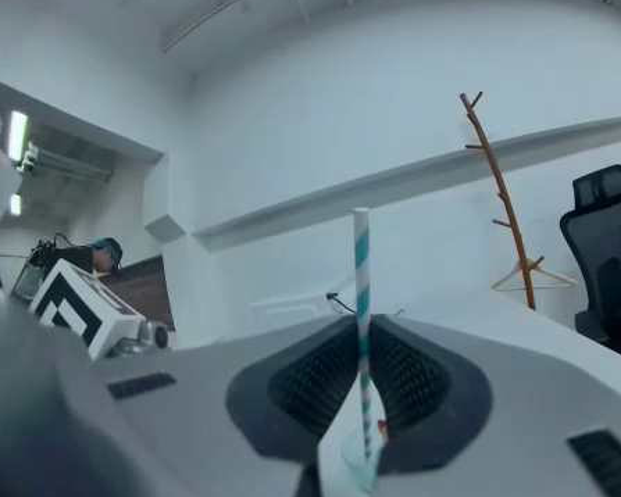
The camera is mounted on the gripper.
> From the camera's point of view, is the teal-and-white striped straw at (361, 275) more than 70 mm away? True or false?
true
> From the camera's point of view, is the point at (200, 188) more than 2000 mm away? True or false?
false
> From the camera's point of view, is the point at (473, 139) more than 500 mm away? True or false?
true
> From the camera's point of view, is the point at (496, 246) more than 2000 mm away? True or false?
false
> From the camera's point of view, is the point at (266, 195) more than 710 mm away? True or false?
true
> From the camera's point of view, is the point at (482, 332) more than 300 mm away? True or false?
true
